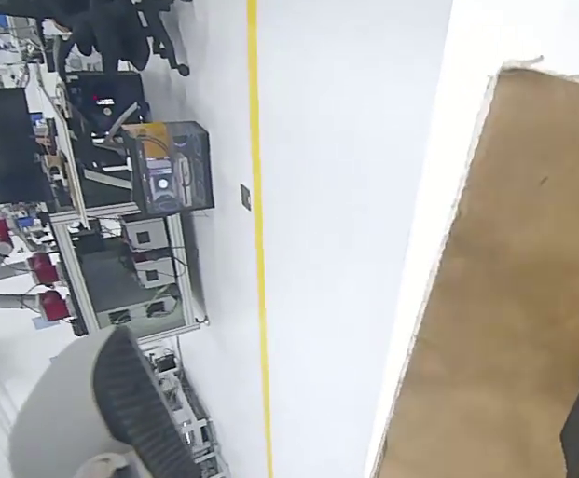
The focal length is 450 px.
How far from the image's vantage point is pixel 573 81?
9.2 cm

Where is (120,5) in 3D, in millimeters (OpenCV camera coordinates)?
(-850, -1177, 2699)

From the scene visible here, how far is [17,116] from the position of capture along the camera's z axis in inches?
129.74

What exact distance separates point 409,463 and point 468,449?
24 millimetres

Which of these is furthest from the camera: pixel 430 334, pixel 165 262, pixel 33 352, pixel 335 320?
pixel 33 352

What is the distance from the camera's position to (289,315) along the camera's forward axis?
2.401 meters

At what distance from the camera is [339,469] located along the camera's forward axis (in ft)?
7.340

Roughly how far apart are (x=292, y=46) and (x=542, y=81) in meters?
1.917

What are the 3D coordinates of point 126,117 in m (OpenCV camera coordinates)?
(-1.236, -0.903, 3.924)

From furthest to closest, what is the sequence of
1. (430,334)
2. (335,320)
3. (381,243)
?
(335,320), (381,243), (430,334)

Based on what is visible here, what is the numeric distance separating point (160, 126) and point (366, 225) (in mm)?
1739

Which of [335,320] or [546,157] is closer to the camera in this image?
[546,157]

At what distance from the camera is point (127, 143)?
2897mm

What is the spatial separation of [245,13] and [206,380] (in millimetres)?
3436

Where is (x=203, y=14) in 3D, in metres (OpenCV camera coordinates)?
(-0.418, -1.114, 2.607)

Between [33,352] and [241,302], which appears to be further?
[33,352]

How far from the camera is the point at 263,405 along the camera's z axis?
3.137 metres

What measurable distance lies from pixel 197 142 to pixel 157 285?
130.9 centimetres

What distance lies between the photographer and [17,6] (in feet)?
8.026

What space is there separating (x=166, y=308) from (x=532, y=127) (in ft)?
12.929

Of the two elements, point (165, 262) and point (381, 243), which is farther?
point (165, 262)

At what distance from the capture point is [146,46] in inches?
117.58

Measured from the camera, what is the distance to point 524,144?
9.9cm
